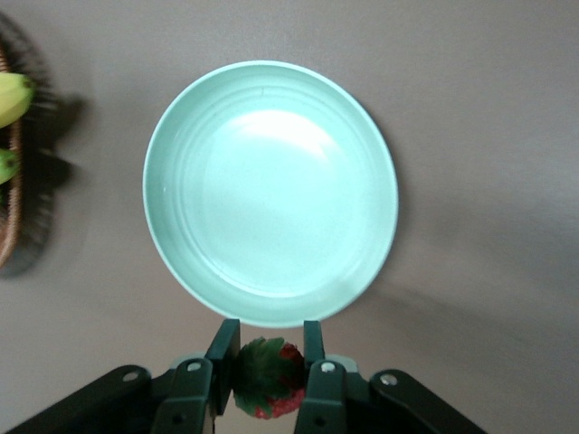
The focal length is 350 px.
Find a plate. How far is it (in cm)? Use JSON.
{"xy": [270, 192], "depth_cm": 27.9}
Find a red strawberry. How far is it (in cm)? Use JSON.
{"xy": [268, 366], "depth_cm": 13.8}
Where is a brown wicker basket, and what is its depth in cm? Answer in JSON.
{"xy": [11, 214], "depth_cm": 31.6}
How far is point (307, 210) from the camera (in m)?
0.274
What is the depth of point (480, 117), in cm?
23.2
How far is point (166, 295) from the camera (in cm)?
33.3
